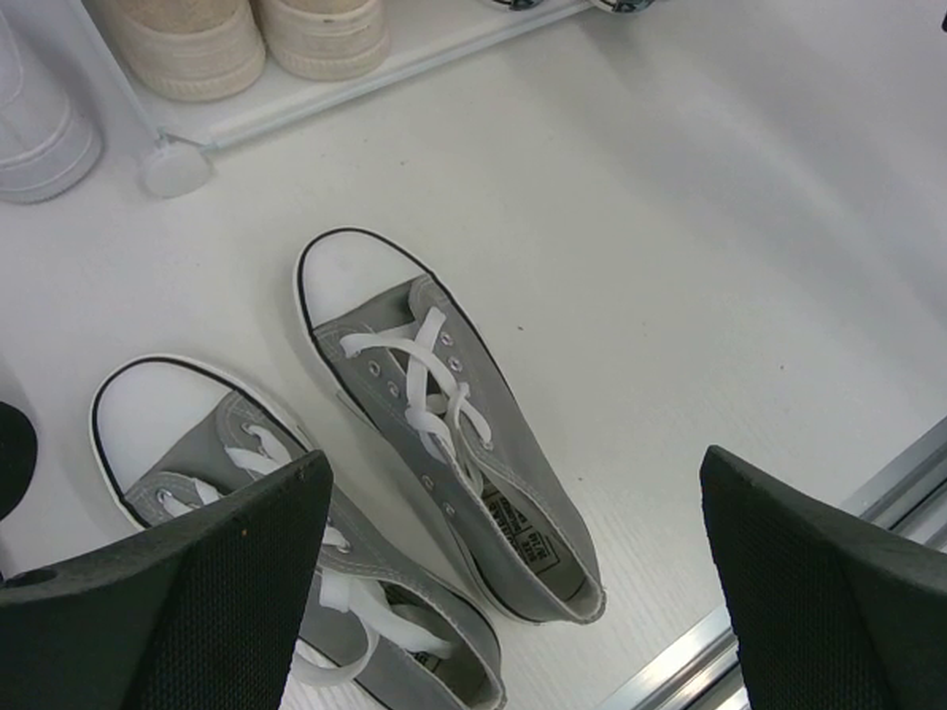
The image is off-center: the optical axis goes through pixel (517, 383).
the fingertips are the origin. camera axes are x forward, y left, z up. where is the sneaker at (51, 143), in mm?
(191, 256, 152)
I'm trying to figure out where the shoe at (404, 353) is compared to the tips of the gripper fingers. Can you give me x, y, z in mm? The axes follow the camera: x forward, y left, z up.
(159, 54, 34)
